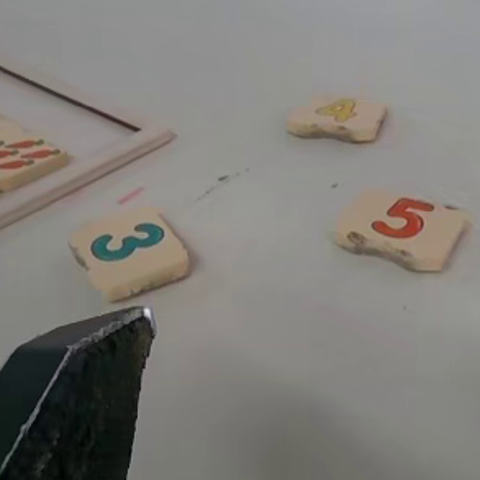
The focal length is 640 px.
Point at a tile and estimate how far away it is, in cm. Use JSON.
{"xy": [131, 253], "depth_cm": 18.5}
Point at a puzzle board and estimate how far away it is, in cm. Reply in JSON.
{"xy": [102, 135], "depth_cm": 24.4}
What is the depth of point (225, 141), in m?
0.239
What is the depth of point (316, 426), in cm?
14.0
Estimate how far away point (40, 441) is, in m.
0.064
